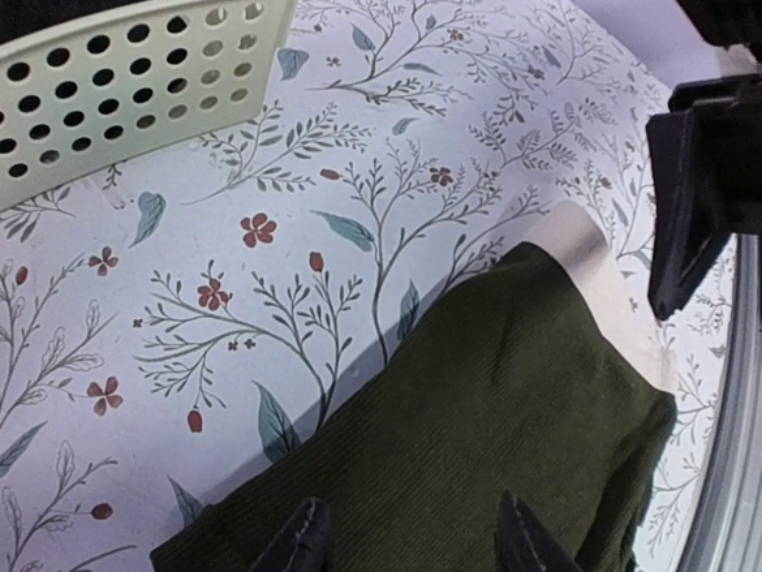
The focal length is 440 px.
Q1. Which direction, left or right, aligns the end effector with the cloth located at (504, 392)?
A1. right

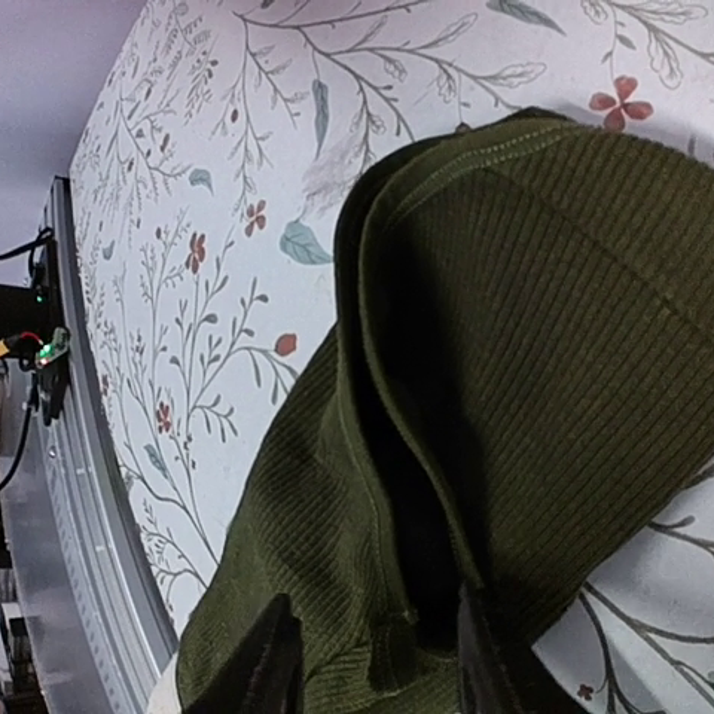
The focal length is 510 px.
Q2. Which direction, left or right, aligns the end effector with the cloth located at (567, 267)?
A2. right

